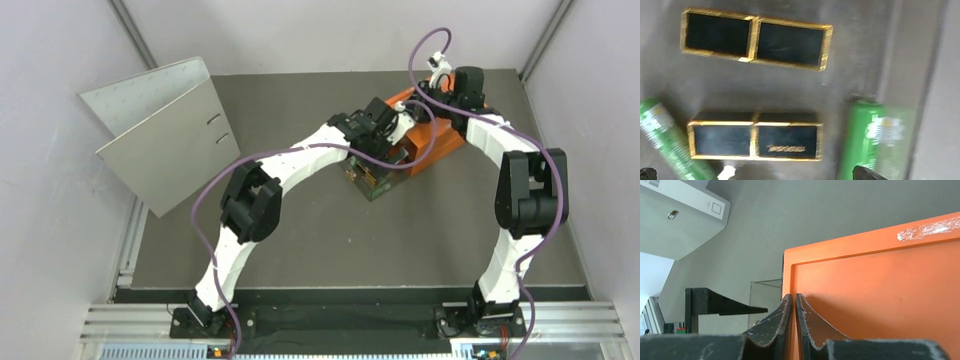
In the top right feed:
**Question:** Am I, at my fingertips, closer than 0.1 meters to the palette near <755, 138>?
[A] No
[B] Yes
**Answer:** [B]

